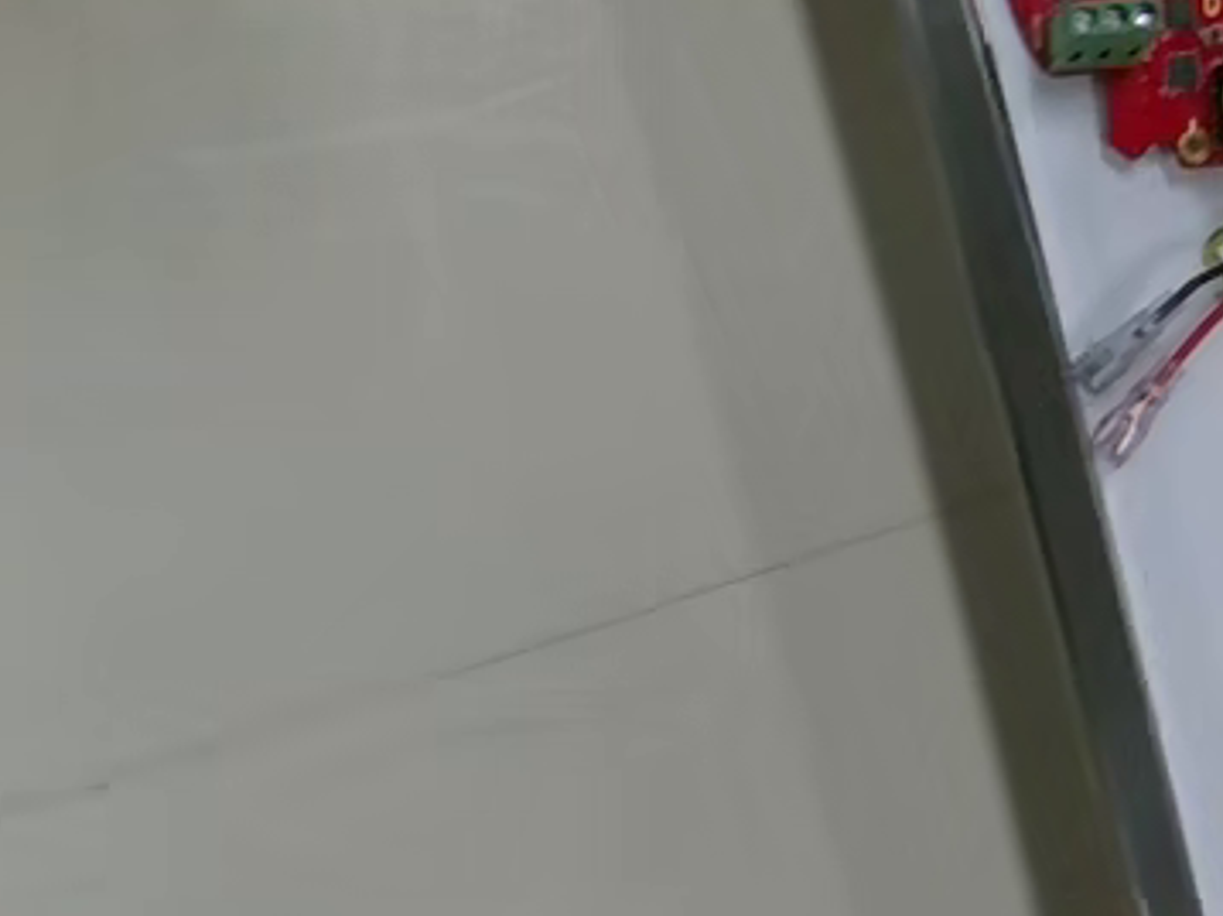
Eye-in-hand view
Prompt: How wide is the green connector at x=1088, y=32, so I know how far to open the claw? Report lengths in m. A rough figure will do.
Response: The estimated width of the green connector at x=1088, y=32 is 0.01m.

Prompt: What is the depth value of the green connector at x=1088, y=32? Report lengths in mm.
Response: From where the picture was taken, the green connector at x=1088, y=32 is about 237mm away.

